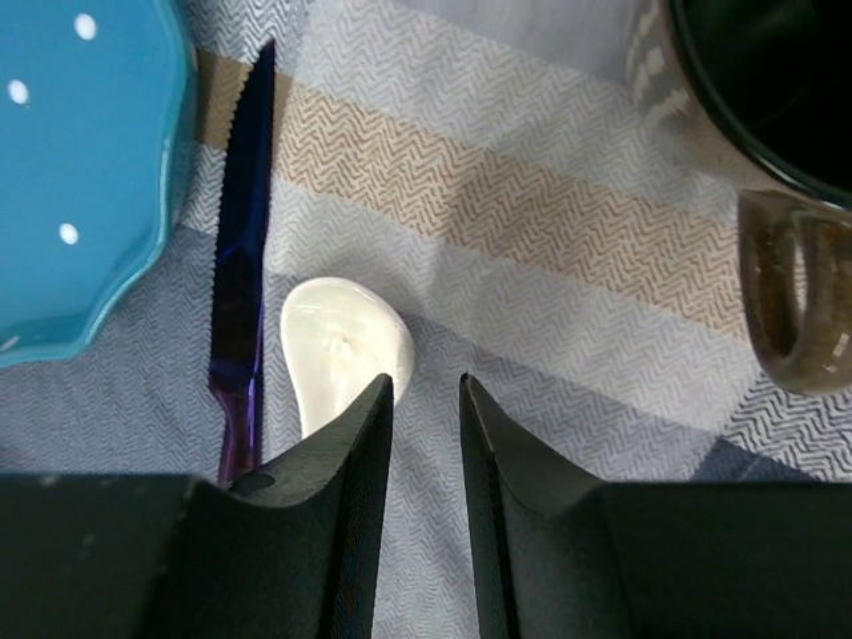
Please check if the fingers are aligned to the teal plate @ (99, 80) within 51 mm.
nope
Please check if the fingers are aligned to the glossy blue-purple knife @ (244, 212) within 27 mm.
nope
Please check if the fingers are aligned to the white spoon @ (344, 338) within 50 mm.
yep
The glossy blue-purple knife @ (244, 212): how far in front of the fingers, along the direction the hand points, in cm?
about 5.3 cm
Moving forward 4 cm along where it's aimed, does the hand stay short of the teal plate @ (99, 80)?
yep
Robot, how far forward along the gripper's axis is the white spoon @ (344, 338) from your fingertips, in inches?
about 0.7 in
